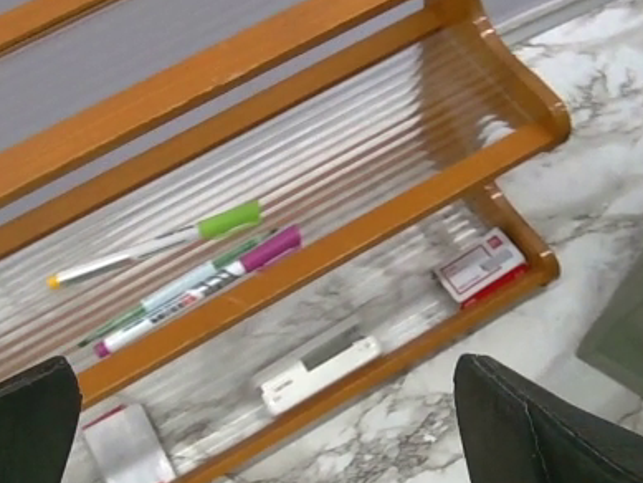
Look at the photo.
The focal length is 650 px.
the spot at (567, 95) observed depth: 643 millimetres.
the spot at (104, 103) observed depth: 286 millimetres.
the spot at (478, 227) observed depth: 577 millimetres.
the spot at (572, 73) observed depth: 656 millimetres.
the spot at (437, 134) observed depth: 441 millimetres.
